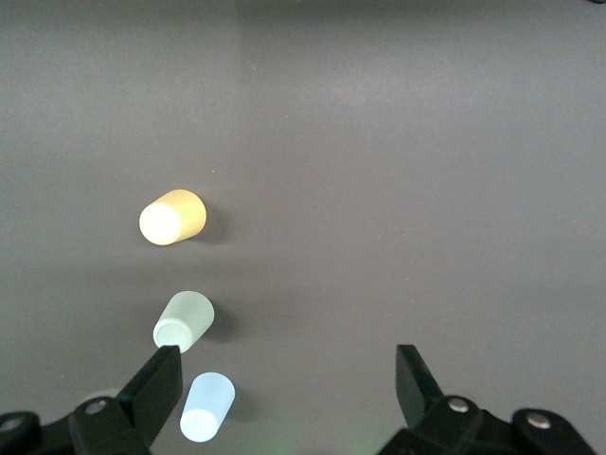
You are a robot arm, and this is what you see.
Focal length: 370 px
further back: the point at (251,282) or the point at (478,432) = point at (251,282)
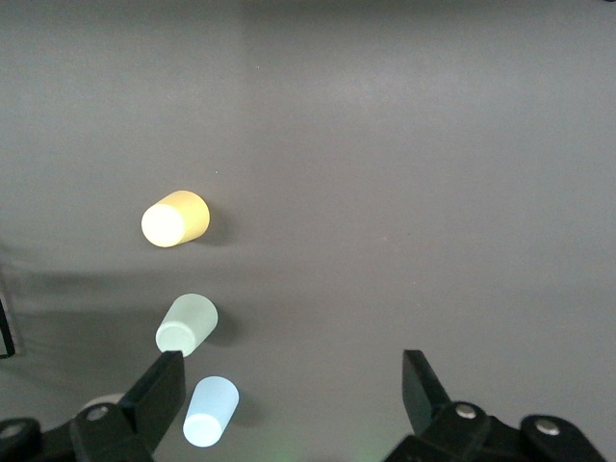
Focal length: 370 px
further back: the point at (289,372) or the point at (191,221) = point at (289,372)
